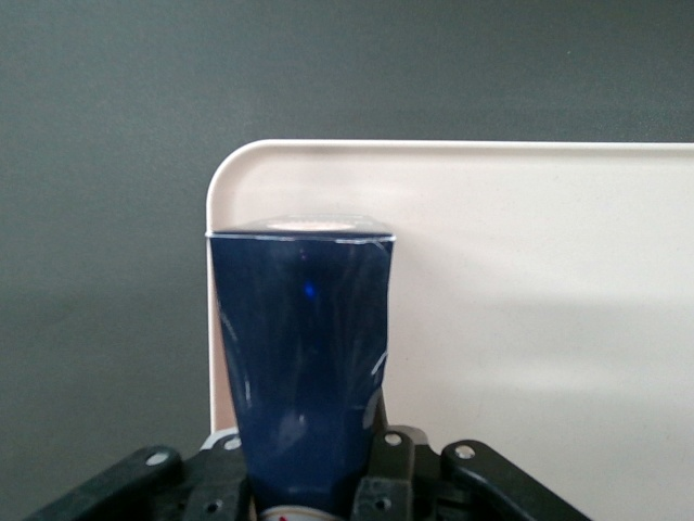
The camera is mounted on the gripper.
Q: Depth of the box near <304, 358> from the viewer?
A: 8.8 centimetres
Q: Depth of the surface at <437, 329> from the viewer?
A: 22.2 centimetres
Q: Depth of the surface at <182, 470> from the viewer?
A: 11.1 centimetres
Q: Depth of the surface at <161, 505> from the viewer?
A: 10.3 centimetres
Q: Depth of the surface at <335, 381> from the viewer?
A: 9.1 centimetres
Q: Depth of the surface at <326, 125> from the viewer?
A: 21.5 centimetres
